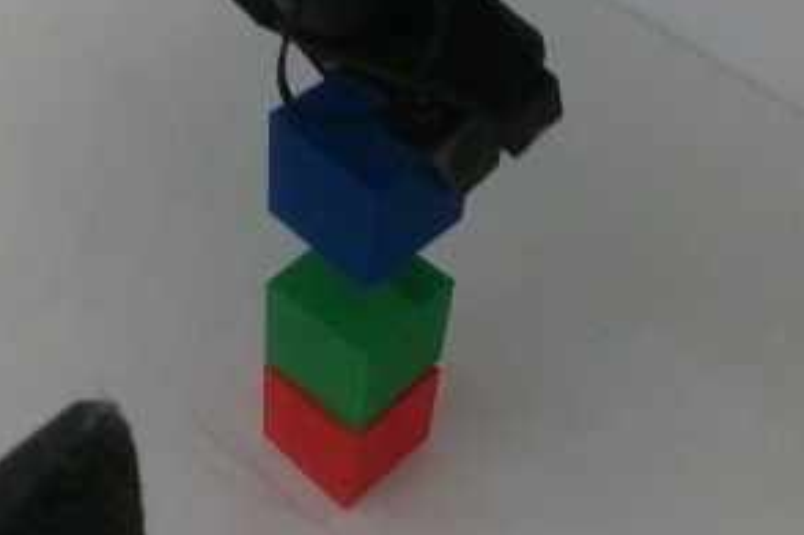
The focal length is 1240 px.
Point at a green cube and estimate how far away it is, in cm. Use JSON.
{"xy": [355, 338], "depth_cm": 43.8}
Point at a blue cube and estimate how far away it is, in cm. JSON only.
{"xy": [355, 196], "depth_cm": 39.6}
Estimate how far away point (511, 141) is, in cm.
36.3
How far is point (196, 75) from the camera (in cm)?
68.4
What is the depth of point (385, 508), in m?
0.518
